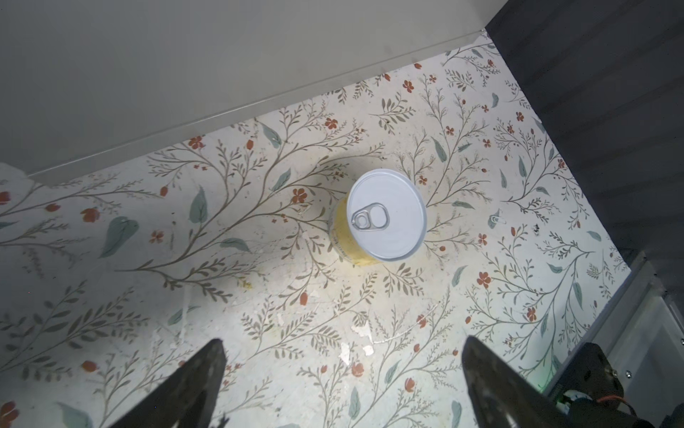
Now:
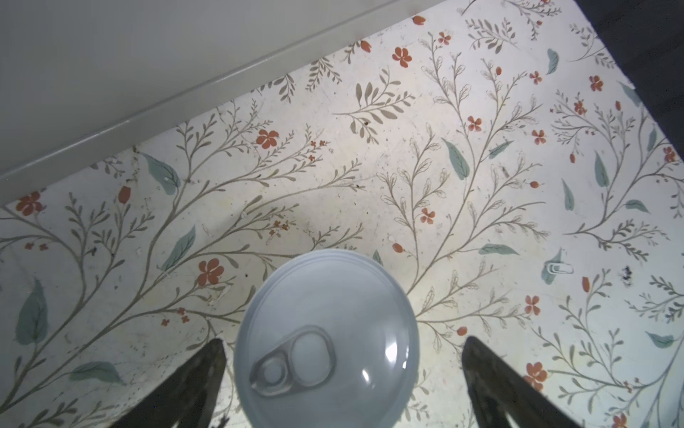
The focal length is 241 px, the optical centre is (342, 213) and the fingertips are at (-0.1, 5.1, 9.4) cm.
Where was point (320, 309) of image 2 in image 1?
[381, 196]
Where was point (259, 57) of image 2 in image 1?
[328, 77]
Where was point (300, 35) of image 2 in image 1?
[355, 67]
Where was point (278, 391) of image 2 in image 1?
[364, 226]
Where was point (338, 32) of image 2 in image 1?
[373, 67]
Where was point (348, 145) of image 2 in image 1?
[377, 133]
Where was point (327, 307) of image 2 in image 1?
[384, 194]
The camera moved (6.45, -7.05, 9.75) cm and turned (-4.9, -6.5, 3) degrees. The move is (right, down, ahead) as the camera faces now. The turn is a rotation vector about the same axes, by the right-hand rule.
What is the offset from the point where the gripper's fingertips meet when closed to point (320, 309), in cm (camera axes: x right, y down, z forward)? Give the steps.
In image 1: (381, 196)
Lens distortion: small
With the camera's turn undone = (381, 196) rotated by (4.9, 6.5, -3) degrees = (409, 172)
Shift in y = 172 - 309 = -137 px
Pixels from centre = 172 - 213 = -41 px
Depth = (focal length · move down - pixels from centre · move ahead) / shift = (241 · (-7.05) - (-41) · 9.75) / (-137) = (-1699.05 - (-399.75)) / (-137) = -1299.3 / (-137) = 9.5 cm
Right of the camera ≈ -0.9 cm
Down from the camera ≈ 3.5 cm
Offset = (right, down, depth) - fingertips = (-0.9, 3.5, 9.5) - (-0.1, 5.1, 9.4) = (-0.8, -1.6, 0.1) cm
Between the fingers? maybe
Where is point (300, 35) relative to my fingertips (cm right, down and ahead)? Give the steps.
In image 1: (355, 67)
Lens distortion: small
With the camera's turn undone = (355, 67) rotated by (4.9, 6.5, -3) degrees = (375, 34)
Shift in x = 375 - 300 = 75 px
Pixels from centre = 375 - 342 = 33 px
Depth = (focal length · move right - pixels from centre · move ahead) / shift = (241 · 6.45 - 33 · 9.75) / 75 = (1554.45 - 321.75) / 75 = 1232.7 / 75 = 16.4 cm
Right of the camera ≈ -2.9 cm
Down from the camera ≈ -11.4 cm
Offset = (right, down, depth) - fingertips = (-2.9, -11.4, 16.4) - (-0.1, 5.1, 9.4) = (-2.8, -16.5, 7.0) cm
Between the fingers? no
